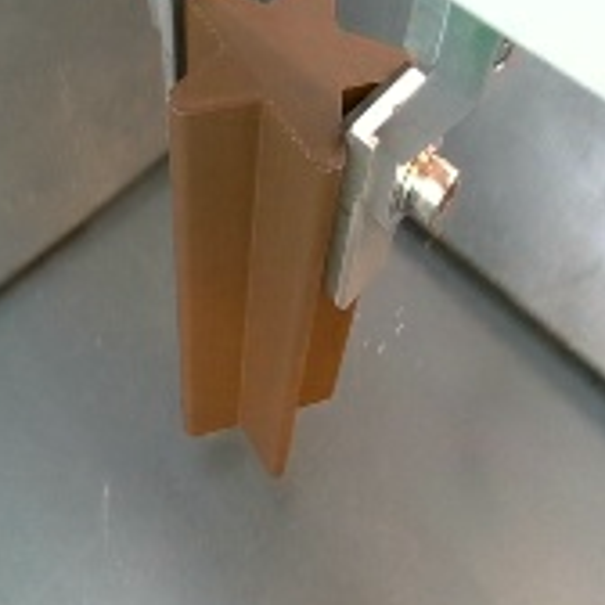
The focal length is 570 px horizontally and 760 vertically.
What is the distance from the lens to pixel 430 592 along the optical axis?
212 mm

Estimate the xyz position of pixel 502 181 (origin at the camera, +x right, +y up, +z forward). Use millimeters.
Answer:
(91, 42, 273)

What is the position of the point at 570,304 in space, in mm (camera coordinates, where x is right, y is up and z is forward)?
(116, -1, 260)

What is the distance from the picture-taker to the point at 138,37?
0.897ft

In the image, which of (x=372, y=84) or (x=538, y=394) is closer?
(x=372, y=84)

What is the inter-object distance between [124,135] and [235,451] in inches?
5.20

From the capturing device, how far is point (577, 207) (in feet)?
0.856

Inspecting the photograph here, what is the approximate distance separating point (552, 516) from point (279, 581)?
111 mm

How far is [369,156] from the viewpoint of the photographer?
0.105 metres

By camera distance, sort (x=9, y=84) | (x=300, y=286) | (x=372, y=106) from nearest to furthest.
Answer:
(x=372, y=106)
(x=300, y=286)
(x=9, y=84)

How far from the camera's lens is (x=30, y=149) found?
242mm

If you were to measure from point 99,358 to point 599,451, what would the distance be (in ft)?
0.700

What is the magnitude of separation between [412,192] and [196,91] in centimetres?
4.8

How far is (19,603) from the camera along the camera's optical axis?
18.6cm

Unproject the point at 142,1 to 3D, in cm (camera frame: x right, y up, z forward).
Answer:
(-8.0, 11.3, 27.4)

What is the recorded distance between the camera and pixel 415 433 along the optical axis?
0.241 meters

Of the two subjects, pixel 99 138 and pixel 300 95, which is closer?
pixel 300 95

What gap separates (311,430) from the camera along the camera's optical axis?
9.24 inches

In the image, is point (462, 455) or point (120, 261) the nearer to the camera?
point (462, 455)

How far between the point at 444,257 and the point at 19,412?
0.668 feet

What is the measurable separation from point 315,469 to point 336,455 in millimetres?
10

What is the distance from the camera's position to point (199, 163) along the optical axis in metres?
0.124

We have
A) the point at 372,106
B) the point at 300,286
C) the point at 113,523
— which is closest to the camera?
the point at 372,106
